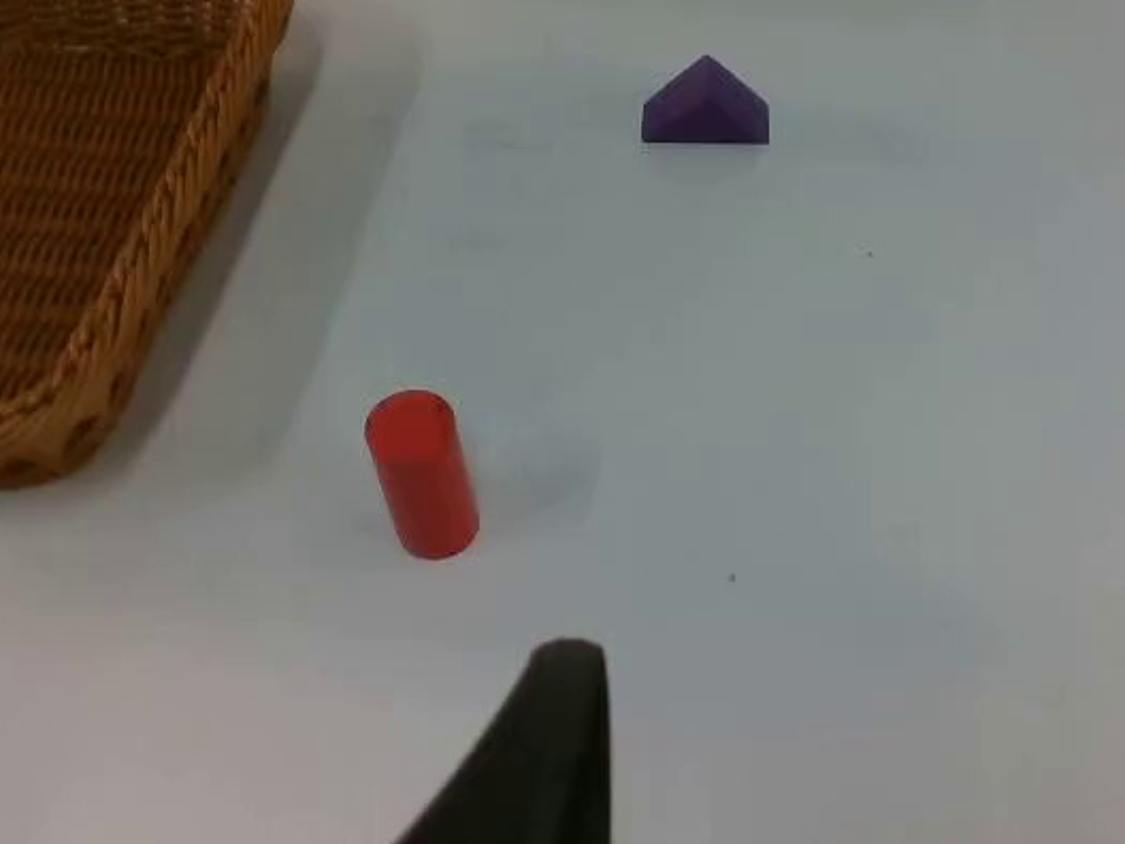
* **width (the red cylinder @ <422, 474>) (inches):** 1
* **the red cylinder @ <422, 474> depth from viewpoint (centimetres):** 41
